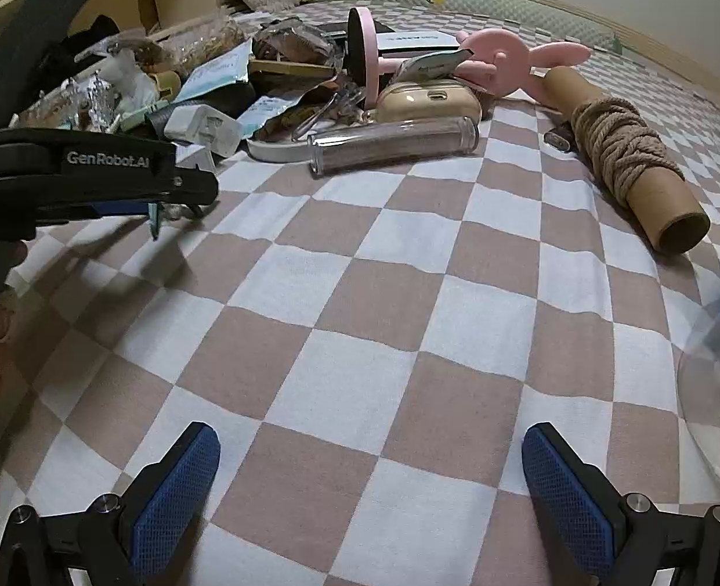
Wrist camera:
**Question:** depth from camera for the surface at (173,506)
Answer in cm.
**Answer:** 6.8 centimetres or so.

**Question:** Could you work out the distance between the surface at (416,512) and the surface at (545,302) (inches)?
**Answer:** Close to 3.7 inches.

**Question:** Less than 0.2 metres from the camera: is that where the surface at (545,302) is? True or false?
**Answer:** true

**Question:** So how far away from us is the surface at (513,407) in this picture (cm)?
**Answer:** 10.2 centimetres.

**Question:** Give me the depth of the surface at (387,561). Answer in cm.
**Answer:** Approximately 7.5 centimetres.

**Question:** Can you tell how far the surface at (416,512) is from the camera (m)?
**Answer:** About 0.083 metres from the camera.

